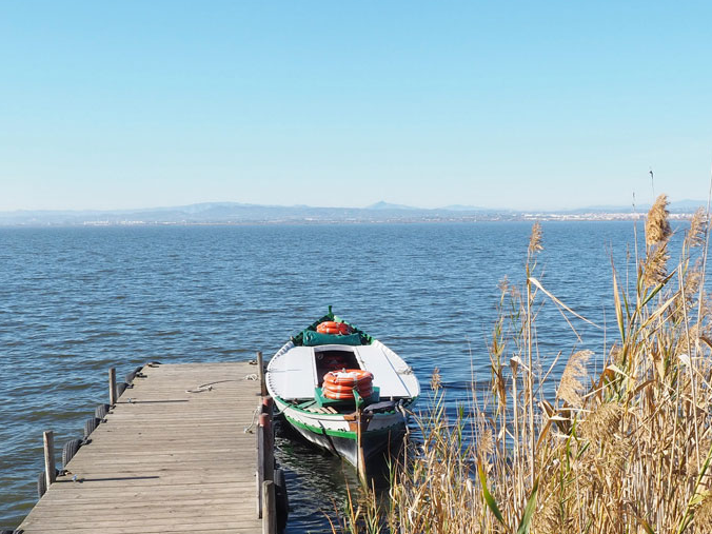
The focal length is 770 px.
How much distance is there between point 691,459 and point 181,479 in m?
8.27

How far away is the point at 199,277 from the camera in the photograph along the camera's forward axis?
52.7 meters

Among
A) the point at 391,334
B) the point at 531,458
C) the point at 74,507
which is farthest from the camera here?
the point at 391,334

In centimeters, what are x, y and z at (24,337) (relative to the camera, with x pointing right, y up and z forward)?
(-1153, -249, 2651)

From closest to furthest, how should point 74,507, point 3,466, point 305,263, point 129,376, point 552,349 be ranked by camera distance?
1. point 74,507
2. point 3,466
3. point 129,376
4. point 552,349
5. point 305,263

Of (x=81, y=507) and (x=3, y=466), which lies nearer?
(x=81, y=507)

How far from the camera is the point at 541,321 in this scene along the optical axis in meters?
28.4

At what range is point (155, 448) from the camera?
11281mm

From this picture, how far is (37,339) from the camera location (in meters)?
26.1

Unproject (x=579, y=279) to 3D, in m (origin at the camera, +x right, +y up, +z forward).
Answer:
(12.98, -0.81, 44.67)

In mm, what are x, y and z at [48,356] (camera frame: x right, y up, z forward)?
(-9345, -2749, 23128)

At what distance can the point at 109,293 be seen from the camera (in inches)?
1658

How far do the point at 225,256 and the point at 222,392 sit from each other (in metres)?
66.2

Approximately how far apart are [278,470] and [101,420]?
3.65 meters

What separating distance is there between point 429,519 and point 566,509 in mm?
1848

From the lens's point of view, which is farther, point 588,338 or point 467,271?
point 467,271

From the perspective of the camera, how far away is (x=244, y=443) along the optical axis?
1152cm

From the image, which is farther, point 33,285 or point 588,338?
point 33,285

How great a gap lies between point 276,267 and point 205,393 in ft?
160

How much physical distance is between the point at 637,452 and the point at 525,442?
0.85 meters

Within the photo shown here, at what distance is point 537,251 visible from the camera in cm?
363

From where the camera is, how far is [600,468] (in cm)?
274

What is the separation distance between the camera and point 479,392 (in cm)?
1838
